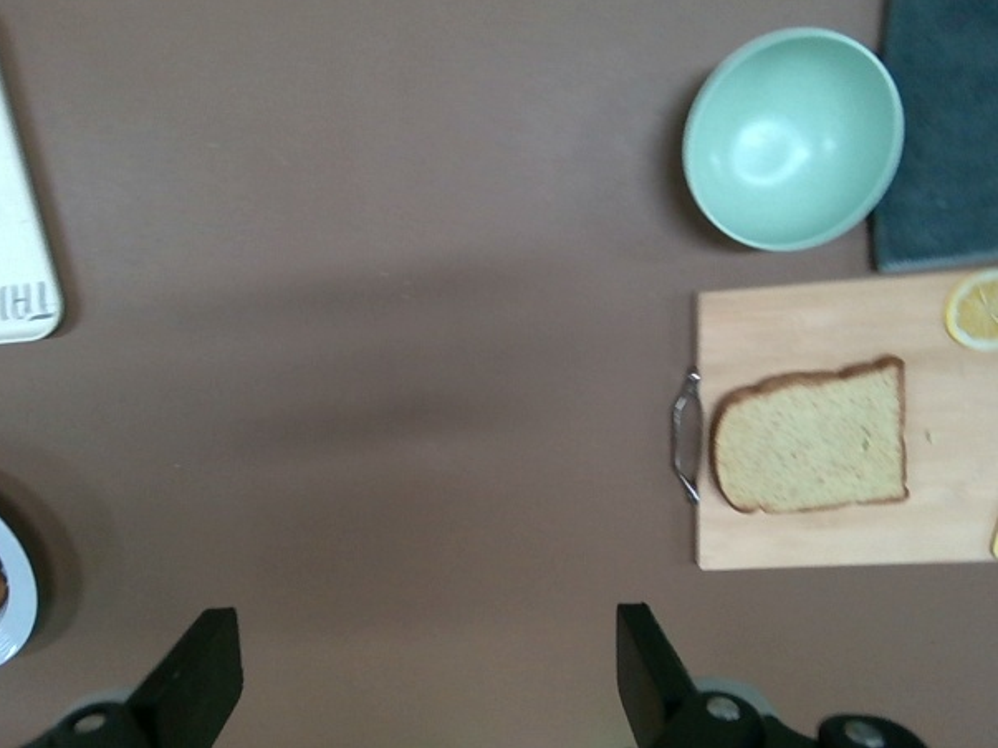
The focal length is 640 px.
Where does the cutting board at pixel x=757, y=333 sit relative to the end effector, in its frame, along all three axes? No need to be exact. 230mm right; 59mm up; 328mm forward
